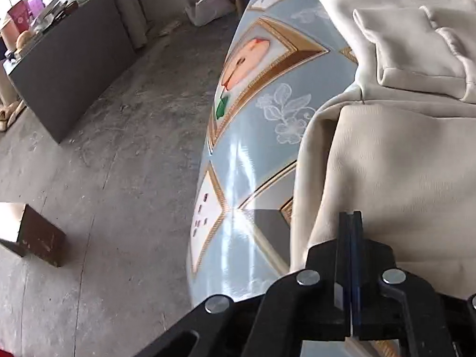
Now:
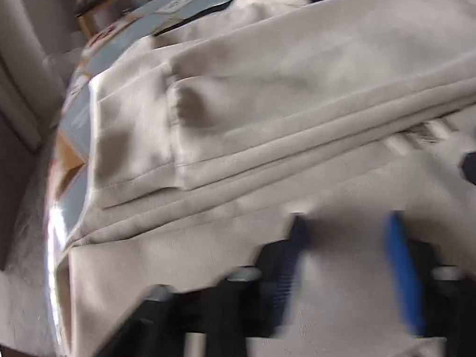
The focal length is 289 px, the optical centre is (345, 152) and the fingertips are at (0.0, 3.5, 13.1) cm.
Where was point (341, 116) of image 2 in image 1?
out of view
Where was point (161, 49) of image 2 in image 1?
out of view
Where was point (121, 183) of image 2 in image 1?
[418, 74]
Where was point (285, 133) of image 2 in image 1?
out of view
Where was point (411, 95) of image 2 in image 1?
out of view
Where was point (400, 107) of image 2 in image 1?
out of view
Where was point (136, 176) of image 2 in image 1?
[432, 75]
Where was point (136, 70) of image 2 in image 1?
[380, 2]
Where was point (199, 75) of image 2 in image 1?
[453, 31]
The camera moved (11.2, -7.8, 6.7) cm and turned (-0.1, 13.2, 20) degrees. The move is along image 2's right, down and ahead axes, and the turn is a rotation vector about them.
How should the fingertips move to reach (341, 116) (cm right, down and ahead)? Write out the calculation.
In image 1: out of view, so can't triangulate
Depth ≈ 15.6 cm
Right of the camera = (x - centre x) * depth / focal length = (341 - 345) * 15.6 / 289 = -0.2 cm
Down from the camera = (y - centre y) * depth / focal length = (116 - 152) * 15.6 / 289 = -1.9 cm
Offset = (right, down, depth) - fingertips = (-0.2, -1.9, 15.6) - (0.0, 3.5, 13.1) = (-0.2, -5.4, 2.5) cm
If I closed now, would that point be between the fingertips? no
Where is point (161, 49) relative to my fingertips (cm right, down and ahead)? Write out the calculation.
In image 1: out of view, so can't triangulate
Depth ≈ 22.1 cm
Right of the camera ≈ -17.4 cm
Down from the camera ≈ -9.7 cm
Offset = (right, down, depth) - fingertips = (-17.4, -9.7, 22.1) - (0.0, 3.5, 13.1) = (-17.4, -13.2, 9.0) cm
If I closed now, would that point be between the fingertips? no
